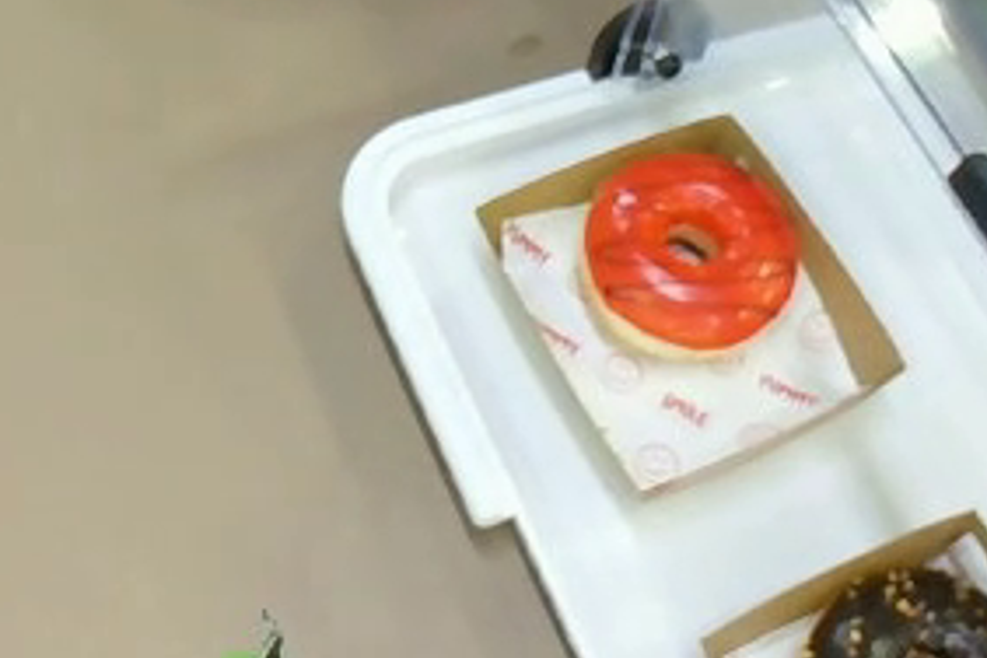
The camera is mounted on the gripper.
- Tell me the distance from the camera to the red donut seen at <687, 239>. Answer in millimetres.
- 522 millimetres.
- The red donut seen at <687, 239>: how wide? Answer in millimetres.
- 87 millimetres.
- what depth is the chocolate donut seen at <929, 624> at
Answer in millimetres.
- 455 millimetres.
